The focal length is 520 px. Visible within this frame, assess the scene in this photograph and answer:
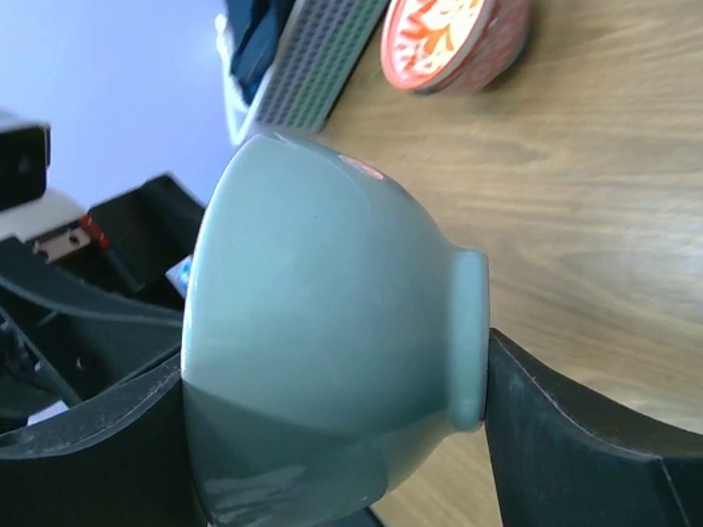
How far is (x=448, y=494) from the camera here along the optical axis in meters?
0.370

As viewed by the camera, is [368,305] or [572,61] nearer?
[368,305]

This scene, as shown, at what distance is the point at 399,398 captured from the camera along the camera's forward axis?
11.0cm

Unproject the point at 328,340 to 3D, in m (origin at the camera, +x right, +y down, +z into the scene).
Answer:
(-0.004, 0.016, 0.105)

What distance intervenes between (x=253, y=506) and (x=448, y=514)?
0.300 m

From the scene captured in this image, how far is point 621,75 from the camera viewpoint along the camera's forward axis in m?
0.300

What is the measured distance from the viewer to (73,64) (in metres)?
0.701

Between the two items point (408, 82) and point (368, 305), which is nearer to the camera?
point (368, 305)

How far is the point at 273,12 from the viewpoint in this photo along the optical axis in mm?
507

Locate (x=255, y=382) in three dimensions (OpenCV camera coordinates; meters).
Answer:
(-0.019, 0.023, 0.103)

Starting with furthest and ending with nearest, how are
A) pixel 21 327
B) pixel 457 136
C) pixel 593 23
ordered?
pixel 457 136 > pixel 593 23 > pixel 21 327

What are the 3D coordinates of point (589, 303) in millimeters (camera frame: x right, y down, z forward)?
(138, 23, 295)

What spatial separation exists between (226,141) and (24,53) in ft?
0.890

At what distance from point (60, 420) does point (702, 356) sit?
0.857 feet

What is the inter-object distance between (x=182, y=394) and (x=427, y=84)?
305 millimetres

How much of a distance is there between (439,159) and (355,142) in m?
0.167

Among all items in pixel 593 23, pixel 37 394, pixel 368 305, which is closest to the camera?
pixel 368 305

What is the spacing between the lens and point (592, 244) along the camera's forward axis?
0.299 meters

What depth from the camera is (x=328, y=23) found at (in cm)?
54.8

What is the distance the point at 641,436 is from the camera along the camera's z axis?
69 mm

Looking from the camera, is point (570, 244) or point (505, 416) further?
point (570, 244)

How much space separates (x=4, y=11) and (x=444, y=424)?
78.0 cm

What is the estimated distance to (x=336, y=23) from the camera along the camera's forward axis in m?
0.552
